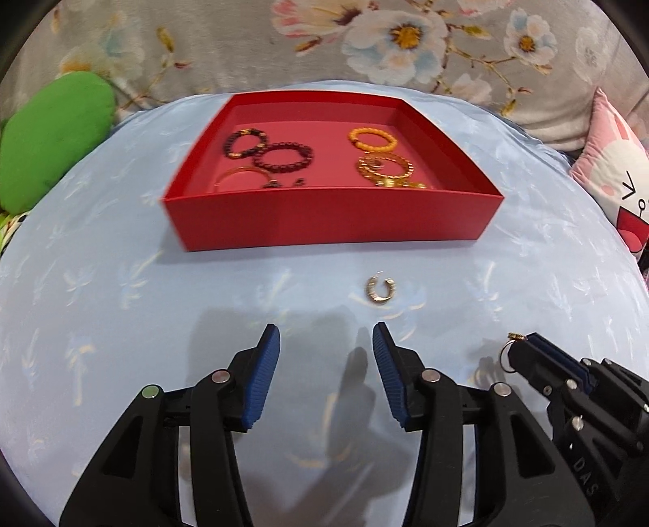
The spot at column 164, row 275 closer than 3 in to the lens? no
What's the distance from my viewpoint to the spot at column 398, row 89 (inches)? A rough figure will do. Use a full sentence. The spot at column 398, row 89 appears at a camera distance of 15 in.
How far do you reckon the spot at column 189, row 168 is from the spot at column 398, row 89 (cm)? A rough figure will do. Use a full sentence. A straight line from the spot at column 189, row 168 to the spot at column 398, row 89 would be 43 cm long.
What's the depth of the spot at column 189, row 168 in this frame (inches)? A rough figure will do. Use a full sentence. The estimated depth of the spot at column 189, row 168 from the camera is 6 in.
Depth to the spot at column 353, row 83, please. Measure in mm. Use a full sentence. From the lens, the spot at column 353, row 83 is about 372 mm away.
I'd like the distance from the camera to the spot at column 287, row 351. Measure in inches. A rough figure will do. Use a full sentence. From the lens, the spot at column 287, row 351 is about 5 in away.
